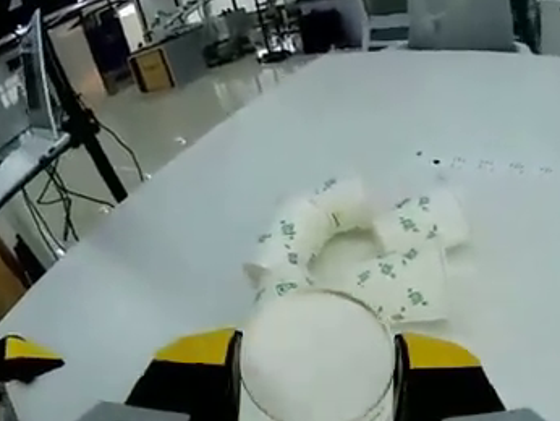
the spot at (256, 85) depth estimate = 358.1 centimetres
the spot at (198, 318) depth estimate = 34.8 centimetres
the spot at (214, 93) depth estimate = 379.3 centimetres
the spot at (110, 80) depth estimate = 538.4 centimetres
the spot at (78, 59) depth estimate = 512.8 centimetres
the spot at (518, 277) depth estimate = 26.0 centimetres
